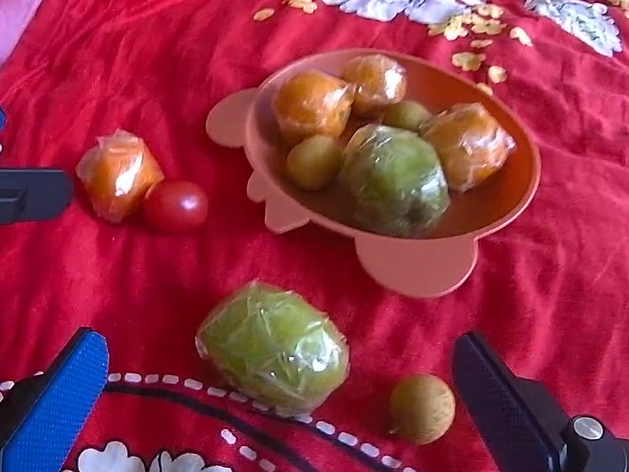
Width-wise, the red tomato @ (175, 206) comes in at 3.1 cm.
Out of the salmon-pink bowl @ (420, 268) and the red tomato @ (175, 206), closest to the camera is the salmon-pink bowl.
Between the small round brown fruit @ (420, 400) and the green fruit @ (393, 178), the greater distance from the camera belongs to the green fruit.
